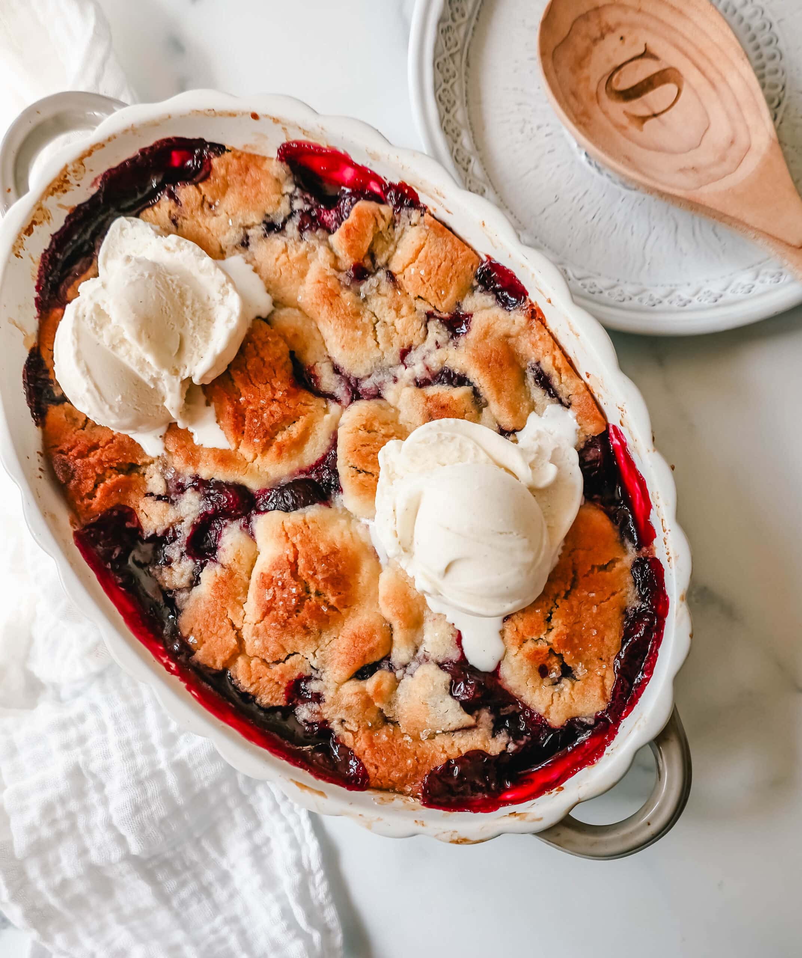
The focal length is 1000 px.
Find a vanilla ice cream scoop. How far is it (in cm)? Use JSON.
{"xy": [480, 517], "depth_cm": 30.2}
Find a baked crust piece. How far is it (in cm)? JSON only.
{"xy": [571, 625], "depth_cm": 32.1}
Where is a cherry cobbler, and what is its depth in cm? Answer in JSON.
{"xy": [311, 479], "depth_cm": 34.4}
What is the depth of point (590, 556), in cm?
32.2
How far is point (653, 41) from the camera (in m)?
0.350
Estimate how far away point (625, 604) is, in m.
0.324
